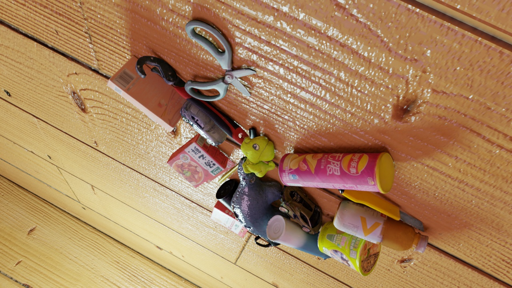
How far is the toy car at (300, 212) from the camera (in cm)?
87.6
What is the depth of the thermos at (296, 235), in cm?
93.3
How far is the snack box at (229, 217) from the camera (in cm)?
116.6
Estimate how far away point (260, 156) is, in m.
0.774
